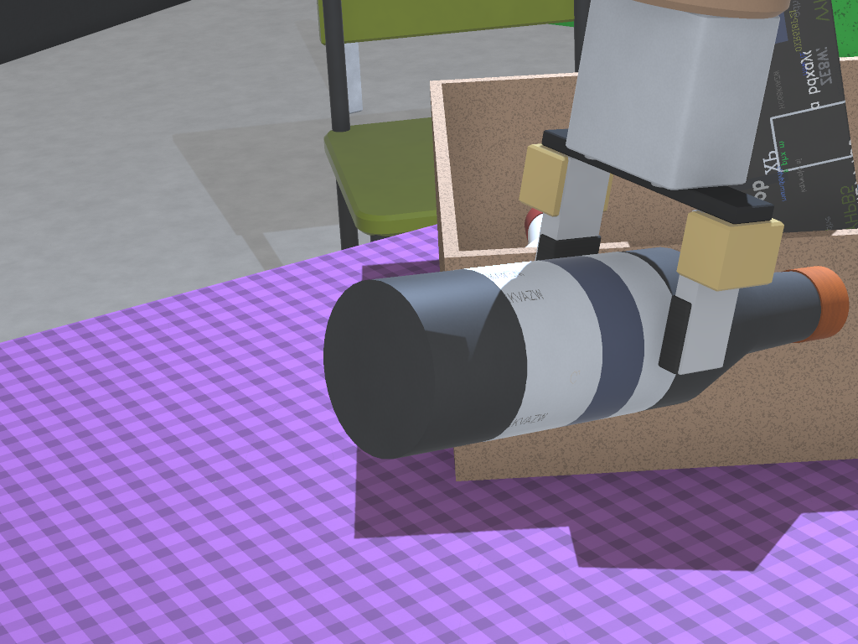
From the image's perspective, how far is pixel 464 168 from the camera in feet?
3.76

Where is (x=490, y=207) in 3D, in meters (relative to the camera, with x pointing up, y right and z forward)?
(0.073, 0.039, 1.157)

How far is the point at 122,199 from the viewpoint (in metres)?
3.90

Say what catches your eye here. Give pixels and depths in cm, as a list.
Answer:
- bottle [536,345]: 60.5 cm

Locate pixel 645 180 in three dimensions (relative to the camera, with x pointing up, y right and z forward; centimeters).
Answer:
(5.0, 7.7, 64.2)

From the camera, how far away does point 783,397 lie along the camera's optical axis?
2.914 ft

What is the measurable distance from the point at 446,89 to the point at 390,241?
0.13m

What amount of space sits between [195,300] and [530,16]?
168.1 centimetres

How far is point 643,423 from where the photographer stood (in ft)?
2.93

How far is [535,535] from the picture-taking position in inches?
33.50

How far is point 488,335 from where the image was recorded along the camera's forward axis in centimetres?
59.3

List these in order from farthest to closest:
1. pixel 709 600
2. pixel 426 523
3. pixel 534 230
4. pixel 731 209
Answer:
pixel 534 230
pixel 426 523
pixel 709 600
pixel 731 209

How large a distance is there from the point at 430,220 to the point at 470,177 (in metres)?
1.25

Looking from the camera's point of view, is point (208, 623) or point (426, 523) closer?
point (208, 623)

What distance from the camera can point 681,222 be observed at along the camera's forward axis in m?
1.16

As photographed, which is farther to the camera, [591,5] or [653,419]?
[653,419]

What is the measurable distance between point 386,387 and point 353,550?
0.870 feet

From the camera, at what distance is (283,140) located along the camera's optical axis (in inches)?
166.08
